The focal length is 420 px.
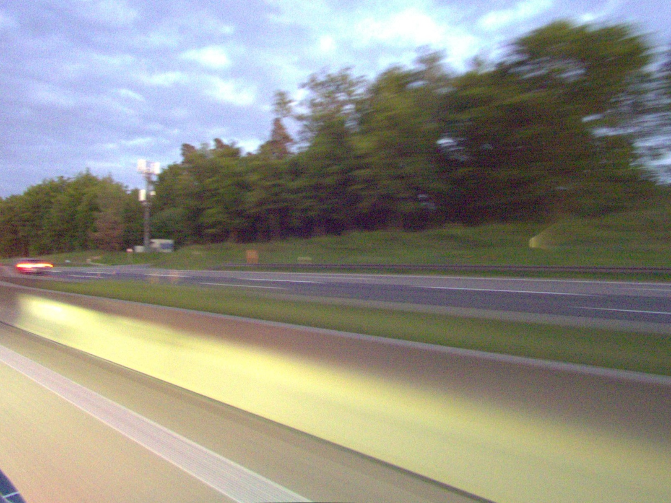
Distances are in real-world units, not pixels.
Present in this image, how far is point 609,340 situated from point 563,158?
33076 millimetres

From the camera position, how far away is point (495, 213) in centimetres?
4005

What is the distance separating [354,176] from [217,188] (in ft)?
64.3

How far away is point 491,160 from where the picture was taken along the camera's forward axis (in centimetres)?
3461

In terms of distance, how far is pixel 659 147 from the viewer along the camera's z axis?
29487 millimetres

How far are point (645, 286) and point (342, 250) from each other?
24.3 meters

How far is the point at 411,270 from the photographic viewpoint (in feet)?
95.9

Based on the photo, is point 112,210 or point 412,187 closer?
point 412,187

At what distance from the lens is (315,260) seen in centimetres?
3933

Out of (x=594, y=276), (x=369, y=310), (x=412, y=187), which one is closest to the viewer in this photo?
(x=369, y=310)

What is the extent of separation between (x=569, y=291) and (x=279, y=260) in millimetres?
29908

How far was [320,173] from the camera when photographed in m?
43.8

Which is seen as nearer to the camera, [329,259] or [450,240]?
[450,240]

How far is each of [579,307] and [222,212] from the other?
146 ft

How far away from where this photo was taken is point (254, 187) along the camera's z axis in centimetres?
4837

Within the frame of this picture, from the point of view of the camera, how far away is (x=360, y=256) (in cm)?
3667

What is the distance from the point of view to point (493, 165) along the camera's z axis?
39.3m

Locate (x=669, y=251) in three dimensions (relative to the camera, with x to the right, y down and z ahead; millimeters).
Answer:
(17876, 2, 23713)

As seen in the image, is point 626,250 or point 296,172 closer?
point 626,250

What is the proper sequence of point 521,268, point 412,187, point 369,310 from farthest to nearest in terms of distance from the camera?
1. point 412,187
2. point 521,268
3. point 369,310

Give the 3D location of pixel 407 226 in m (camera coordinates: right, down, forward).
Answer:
(7.79, -2.69, 46.37)

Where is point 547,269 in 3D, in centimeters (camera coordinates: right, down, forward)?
(1183, 97, 2431)

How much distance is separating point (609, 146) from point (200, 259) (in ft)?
137
